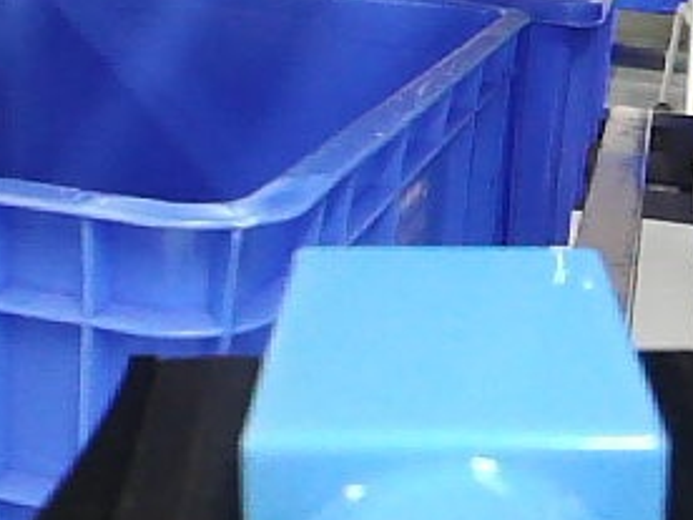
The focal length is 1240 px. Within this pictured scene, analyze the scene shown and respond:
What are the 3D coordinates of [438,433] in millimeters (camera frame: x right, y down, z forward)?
(7, 12, 90)

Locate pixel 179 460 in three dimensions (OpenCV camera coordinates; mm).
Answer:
(-13, 15, 98)

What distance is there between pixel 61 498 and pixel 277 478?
17 millimetres

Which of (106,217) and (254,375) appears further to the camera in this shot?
(106,217)

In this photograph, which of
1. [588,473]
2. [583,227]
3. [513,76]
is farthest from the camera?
[583,227]

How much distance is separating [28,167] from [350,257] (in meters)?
0.674

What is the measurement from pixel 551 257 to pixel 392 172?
302mm

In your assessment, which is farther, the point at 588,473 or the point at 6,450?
the point at 6,450

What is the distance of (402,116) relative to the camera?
396 mm

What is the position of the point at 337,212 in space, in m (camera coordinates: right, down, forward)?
(-0.003, -0.014, 0.352)

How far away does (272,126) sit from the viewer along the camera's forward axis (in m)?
0.709

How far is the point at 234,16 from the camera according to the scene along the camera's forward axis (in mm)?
695

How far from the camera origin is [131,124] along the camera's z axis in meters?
0.731

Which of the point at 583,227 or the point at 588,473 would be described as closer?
the point at 588,473

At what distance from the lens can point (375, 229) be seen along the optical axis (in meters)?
0.408

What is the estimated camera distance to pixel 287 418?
92mm

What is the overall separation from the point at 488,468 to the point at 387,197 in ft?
1.051

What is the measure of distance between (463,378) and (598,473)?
13mm

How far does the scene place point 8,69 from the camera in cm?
73.4

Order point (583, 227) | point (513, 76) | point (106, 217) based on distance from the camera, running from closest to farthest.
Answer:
point (106, 217)
point (513, 76)
point (583, 227)

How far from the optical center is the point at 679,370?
0.109 meters

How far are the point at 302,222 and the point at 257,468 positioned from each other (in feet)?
0.759

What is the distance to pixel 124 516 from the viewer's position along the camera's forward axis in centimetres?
9.2
